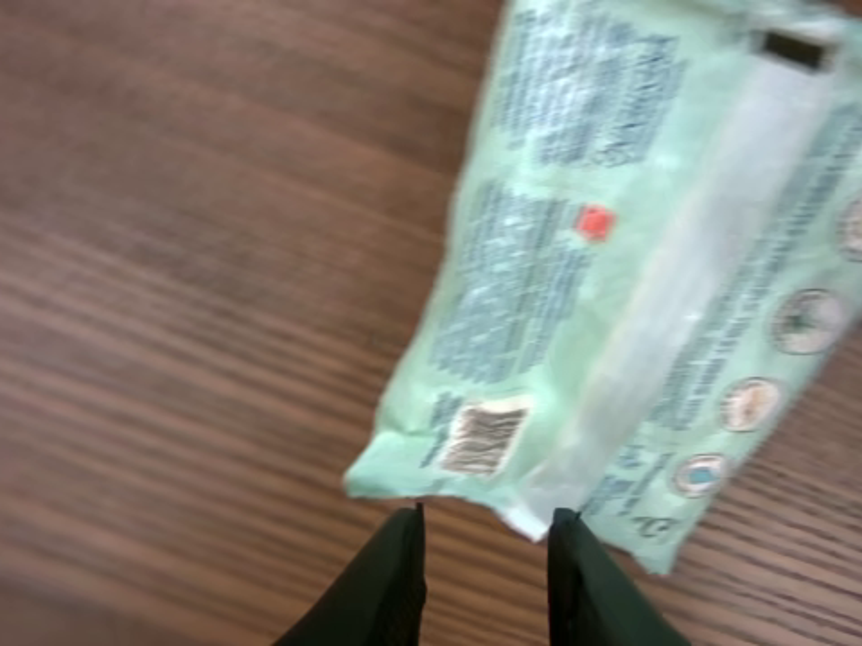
Q1. Give me the width of the barcode at (487, 422), please.
A1. 0.015 m.

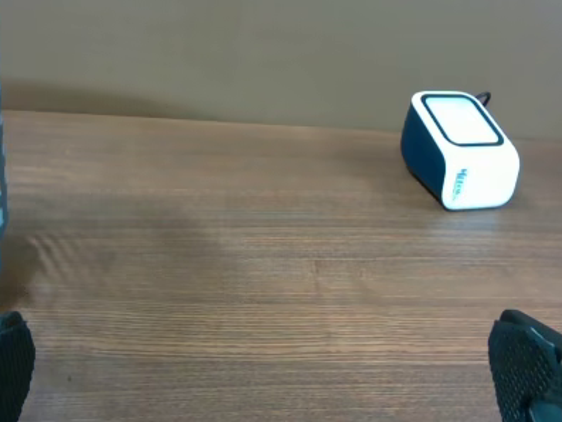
Q2. Give me the width of the white cube scanner at (459, 152), please.
A2. 0.118 m.

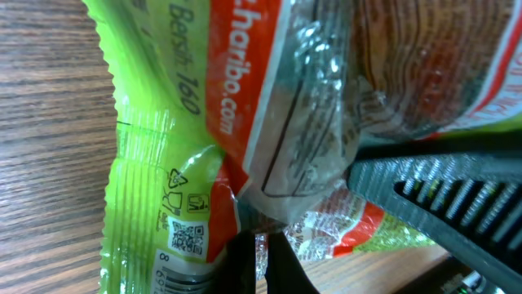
Q3. Give me the width of the small QR code at (189, 232), please.
A3. 0.012 m.

